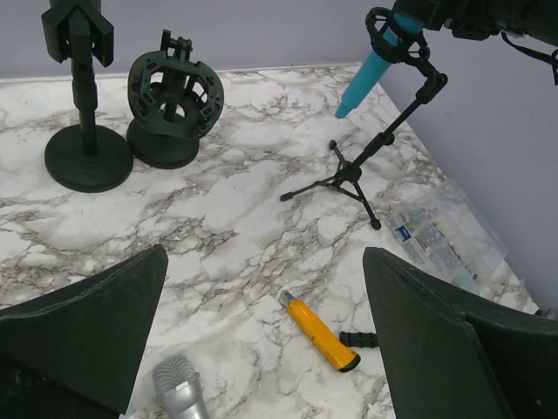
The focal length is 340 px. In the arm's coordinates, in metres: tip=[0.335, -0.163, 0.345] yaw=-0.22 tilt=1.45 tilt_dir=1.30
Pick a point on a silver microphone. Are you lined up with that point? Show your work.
Silver microphone: at (175, 375)
Going straight down, the gripper lands at: (176, 361)
Offset right in the image ≈ 0.001 m
Offset up in the image ≈ -0.014 m
Image right, in the arm's axes = (cos(yaw), sin(yaw)) = (cos(-0.22), sin(-0.22)) = (0.976, -0.218)
Image up, in the arm's axes = (-sin(yaw), cos(yaw)) = (0.218, 0.976)
Move = offset right * image right + offset up * image up = 0.001 * (0.976, -0.218) + (-0.014) * (0.218, 0.976) = (-0.002, -0.014) m
Goal = tip + move = (0.335, -0.163) + (-0.002, -0.014) = (0.333, -0.177) m
Distance to move = sqrt((-0.002)^2 + (-0.014)^2) = 0.014 m
Lined up (within 0.02 m)? 0.014 < 0.02, so yes
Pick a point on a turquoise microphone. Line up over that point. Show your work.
Turquoise microphone: at (375, 65)
Going straight down, the gripper lands at: (176, 361)
Offset right in the image ≈ 0.185 m
Offset up in the image ≈ 0.365 m
Image right, in the arm's axes = (cos(yaw), sin(yaw)) = (cos(-0.22), sin(-0.22)) = (0.976, -0.218)
Image up, in the arm's axes = (-sin(yaw), cos(yaw)) = (0.218, 0.976)
Move = offset right * image right + offset up * image up = 0.185 * (0.976, -0.218) + 0.365 * (0.218, 0.976) = (0.260, 0.316) m
Goal = tip + move = (0.335, -0.163) + (0.260, 0.316) = (0.595, 0.153) m
Distance to move = sqrt(0.260^2 + 0.316^2) = 0.409 m
Lined up already (within 0.02 m)? 0.409 >= 0.02, so no
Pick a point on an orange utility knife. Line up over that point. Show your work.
Orange utility knife: at (343, 358)
Going straight down, the gripper lands at: (176, 361)
Offset right in the image ≈ 0.225 m
Offset up in the image ≈ 0.022 m
Image right, in the arm's axes = (cos(yaw), sin(yaw)) = (cos(-0.22), sin(-0.22)) = (0.976, -0.218)
Image up, in the arm's axes = (-sin(yaw), cos(yaw)) = (0.218, 0.976)
Move = offset right * image right + offset up * image up = 0.225 * (0.976, -0.218) + 0.022 * (0.218, 0.976) = (0.224, -0.028) m
Goal = tip + move = (0.335, -0.163) + (0.224, -0.028) = (0.559, -0.191) m
Distance to move = sqrt(0.224^2 + (-0.028)^2) = 0.226 m
Lined up already (within 0.02 m)? 0.226 >= 0.02, so no
